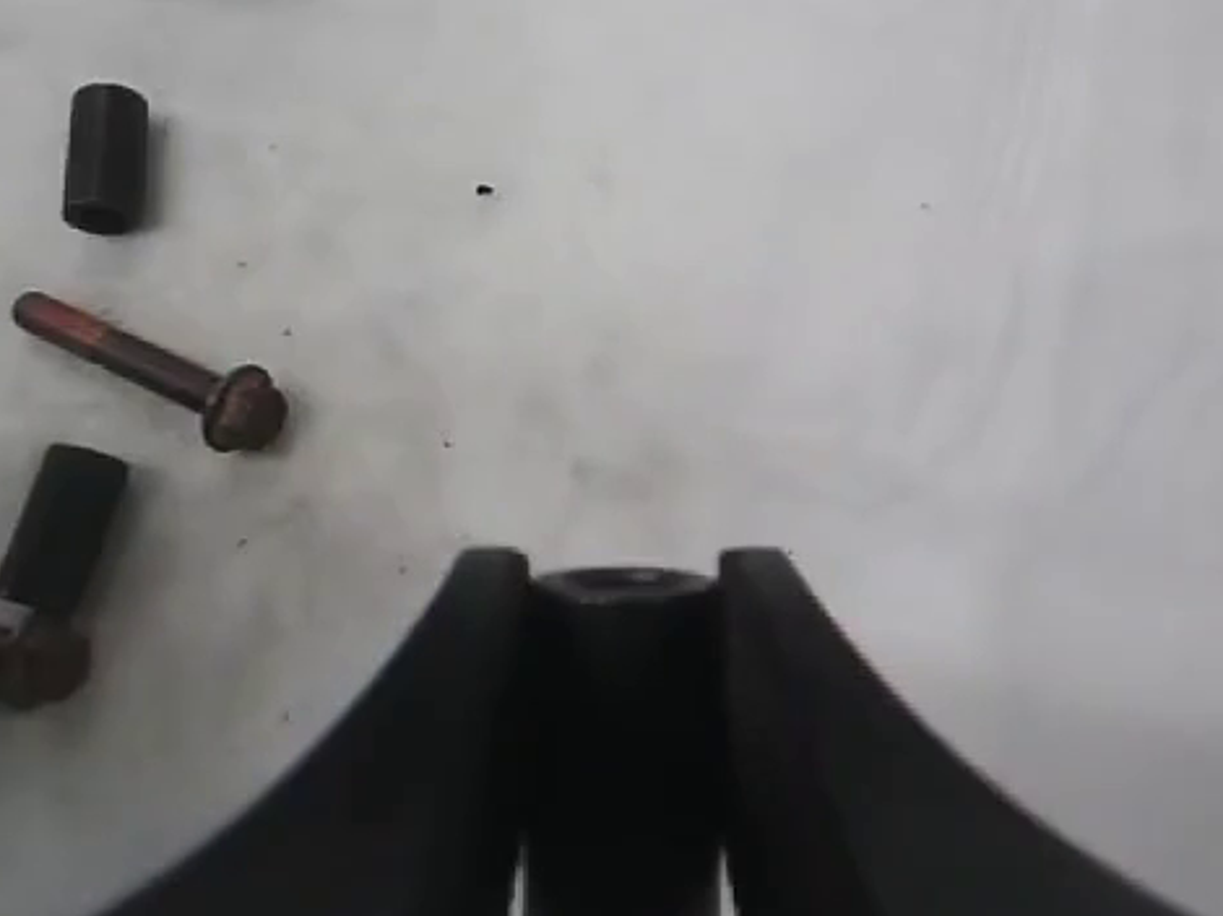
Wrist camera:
Physically, the lone sleeve seen at (105, 154) is about 1.5 inches in length.
In camera coordinates, the lone sleeve seen at (105, 154) has a depth of 12.3 inches.
Relative to the camera, the held sleeve seen at (623, 740) sits at a depth of 4.0 inches.
